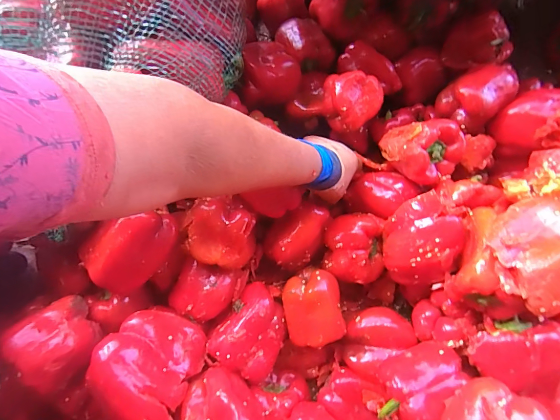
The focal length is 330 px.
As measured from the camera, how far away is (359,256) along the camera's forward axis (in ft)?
1.490

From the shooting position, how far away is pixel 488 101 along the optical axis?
45.4 cm

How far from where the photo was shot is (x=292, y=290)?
1.501ft

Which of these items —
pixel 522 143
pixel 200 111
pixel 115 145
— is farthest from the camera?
pixel 522 143

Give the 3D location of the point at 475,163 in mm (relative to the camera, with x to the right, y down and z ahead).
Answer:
(278, -66, 463)

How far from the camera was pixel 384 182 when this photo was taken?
495mm

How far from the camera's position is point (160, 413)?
354mm

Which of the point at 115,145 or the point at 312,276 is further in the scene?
the point at 312,276

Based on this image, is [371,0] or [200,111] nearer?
[200,111]

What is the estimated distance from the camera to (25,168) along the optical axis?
145 mm

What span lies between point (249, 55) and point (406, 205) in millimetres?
321

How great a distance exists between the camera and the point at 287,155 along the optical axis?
0.335m

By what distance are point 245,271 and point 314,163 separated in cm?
20.7

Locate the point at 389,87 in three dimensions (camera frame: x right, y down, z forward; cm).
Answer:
(17.7, -19.9, 52.8)

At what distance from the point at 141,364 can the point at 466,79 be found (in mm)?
560

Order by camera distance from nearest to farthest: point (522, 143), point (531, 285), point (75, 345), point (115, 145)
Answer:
point (115, 145) < point (531, 285) < point (75, 345) < point (522, 143)

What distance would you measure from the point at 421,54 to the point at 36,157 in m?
0.572

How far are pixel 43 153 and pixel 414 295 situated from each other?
1.570 feet

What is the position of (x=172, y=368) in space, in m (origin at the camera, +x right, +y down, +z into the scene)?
(-0.130, 0.191, 0.394)

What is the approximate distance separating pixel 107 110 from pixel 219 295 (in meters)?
0.336

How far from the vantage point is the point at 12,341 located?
354 mm

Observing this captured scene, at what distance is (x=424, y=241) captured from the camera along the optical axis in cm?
40.4

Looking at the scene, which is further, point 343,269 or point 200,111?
point 343,269
